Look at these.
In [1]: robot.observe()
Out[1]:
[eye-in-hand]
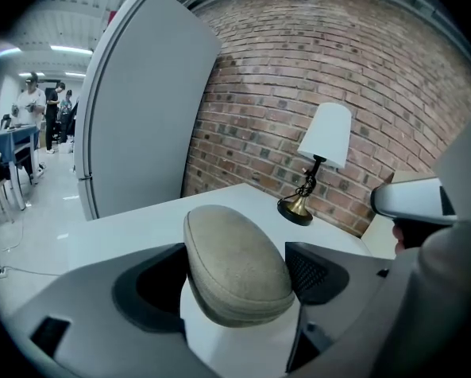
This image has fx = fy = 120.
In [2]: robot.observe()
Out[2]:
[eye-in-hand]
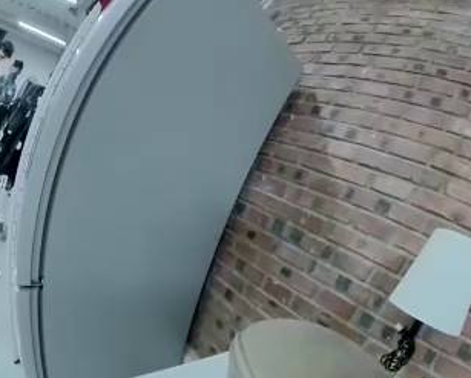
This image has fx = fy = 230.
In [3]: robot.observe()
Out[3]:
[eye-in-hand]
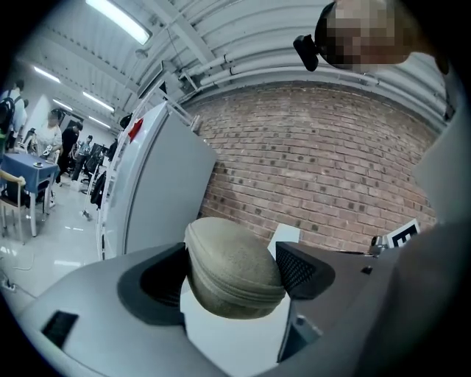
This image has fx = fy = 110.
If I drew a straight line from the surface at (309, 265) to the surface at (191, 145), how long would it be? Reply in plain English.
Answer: Straight-line distance, the surface at (309, 265) to the surface at (191, 145): 753 millimetres.
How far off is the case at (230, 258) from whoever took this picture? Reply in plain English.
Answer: From the viewpoint of this photo, the case at (230, 258) is 65 millimetres away.
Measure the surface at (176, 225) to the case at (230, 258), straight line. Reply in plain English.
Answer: The 3D distance between the surface at (176, 225) and the case at (230, 258) comes to 762 millimetres.
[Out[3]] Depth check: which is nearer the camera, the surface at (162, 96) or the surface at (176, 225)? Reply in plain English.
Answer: Of the surface at (162, 96) and the surface at (176, 225), the camera is closer to the surface at (176, 225).
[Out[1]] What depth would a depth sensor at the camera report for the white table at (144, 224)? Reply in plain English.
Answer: In camera coordinates, the white table at (144, 224) has a depth of 182 millimetres.
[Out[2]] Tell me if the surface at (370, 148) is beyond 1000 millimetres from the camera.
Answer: no
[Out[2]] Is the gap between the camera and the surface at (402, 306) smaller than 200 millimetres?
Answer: no
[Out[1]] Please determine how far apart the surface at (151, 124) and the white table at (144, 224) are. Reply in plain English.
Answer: The real-world distance between the surface at (151, 124) and the white table at (144, 224) is approximately 471 millimetres.
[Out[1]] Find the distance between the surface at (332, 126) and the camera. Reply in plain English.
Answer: The scene depth at the surface at (332, 126) is 254 millimetres.
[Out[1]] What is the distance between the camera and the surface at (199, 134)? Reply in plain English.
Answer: Seen from the camera, the surface at (199, 134) lies at a depth of 691 millimetres.
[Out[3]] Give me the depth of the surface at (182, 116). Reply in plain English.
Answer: The range from the camera to the surface at (182, 116) is 1089 millimetres.
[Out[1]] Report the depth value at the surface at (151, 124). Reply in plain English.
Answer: From where the picture was taken, the surface at (151, 124) is about 426 millimetres away.
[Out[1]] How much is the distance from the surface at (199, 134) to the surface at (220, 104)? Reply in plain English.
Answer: The surface at (220, 104) lies at a distance from the surface at (199, 134) of about 216 millimetres.
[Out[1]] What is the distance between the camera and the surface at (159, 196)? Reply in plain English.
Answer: The distance between the lens and the surface at (159, 196) is 633 millimetres.
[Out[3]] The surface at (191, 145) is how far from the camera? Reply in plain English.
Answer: The distance between the lens and the surface at (191, 145) is 657 millimetres.
